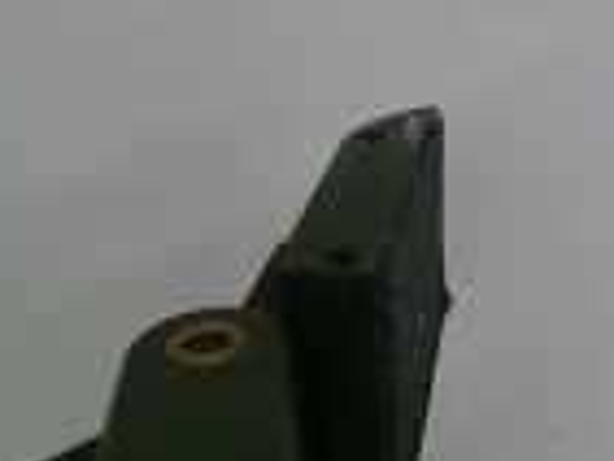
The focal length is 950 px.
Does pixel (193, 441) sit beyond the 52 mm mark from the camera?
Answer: Yes
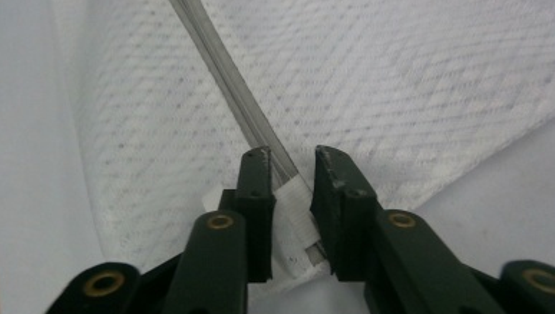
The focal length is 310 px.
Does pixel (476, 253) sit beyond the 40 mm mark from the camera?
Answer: Yes
